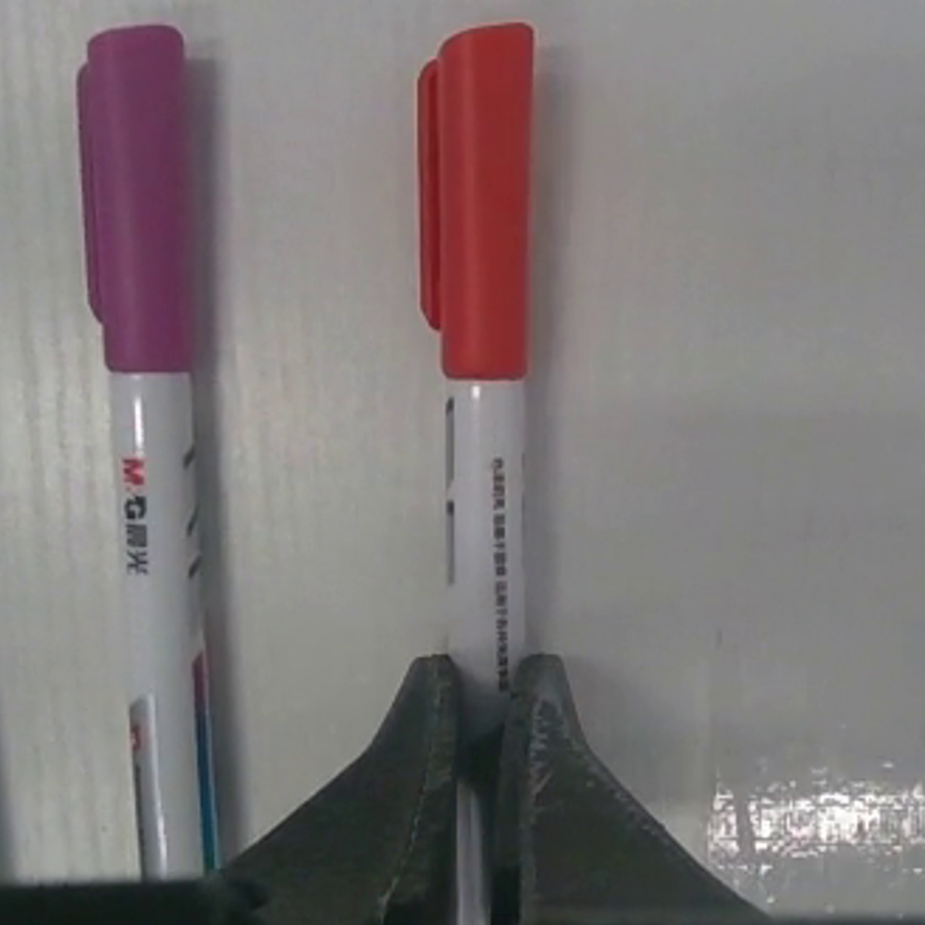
* **length of the red cap at pixel column 475, row 91:** 40mm
* **length of the magenta cap at pixel column 131, row 77:** 41mm
